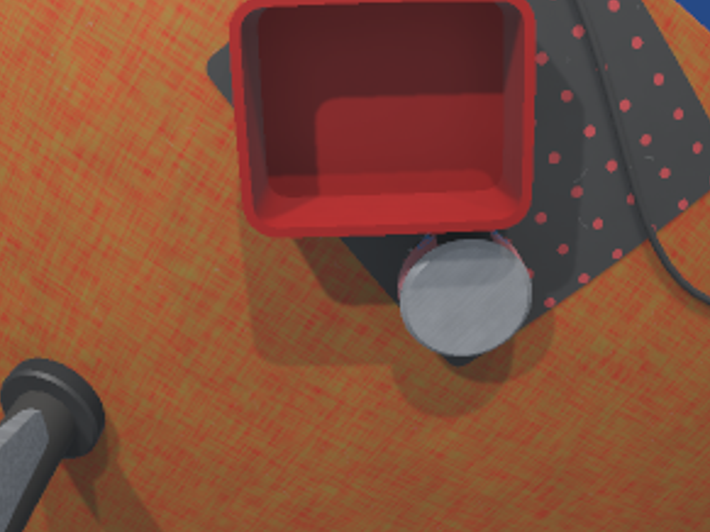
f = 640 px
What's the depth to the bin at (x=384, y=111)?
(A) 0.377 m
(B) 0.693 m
A
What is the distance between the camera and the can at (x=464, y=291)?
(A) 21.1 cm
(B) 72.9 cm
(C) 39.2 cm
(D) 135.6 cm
C
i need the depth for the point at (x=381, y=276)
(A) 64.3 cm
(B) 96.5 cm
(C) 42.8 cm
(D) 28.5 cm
C
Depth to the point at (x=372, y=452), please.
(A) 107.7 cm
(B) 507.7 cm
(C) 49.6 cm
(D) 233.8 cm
C
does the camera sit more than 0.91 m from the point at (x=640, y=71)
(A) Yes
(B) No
B
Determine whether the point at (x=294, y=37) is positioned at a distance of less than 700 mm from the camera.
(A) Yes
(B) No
A
